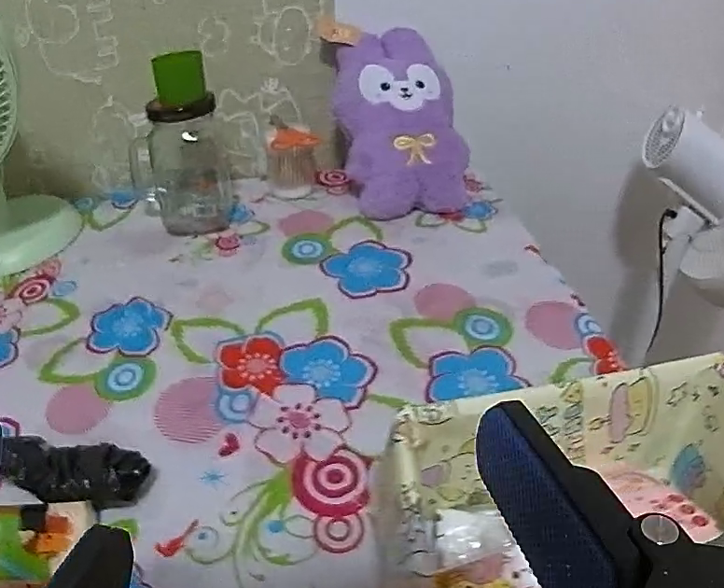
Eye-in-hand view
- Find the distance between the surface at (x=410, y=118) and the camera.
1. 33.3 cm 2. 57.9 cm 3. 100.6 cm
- 2. 57.9 cm
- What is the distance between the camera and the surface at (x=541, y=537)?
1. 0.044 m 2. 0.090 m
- 2. 0.090 m
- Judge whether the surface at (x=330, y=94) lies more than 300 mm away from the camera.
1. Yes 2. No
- 1. Yes
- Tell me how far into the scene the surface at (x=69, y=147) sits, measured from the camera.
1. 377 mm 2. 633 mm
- 2. 633 mm
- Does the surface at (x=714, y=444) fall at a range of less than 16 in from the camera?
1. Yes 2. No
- 1. Yes
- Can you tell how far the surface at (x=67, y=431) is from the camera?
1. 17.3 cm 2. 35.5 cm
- 2. 35.5 cm
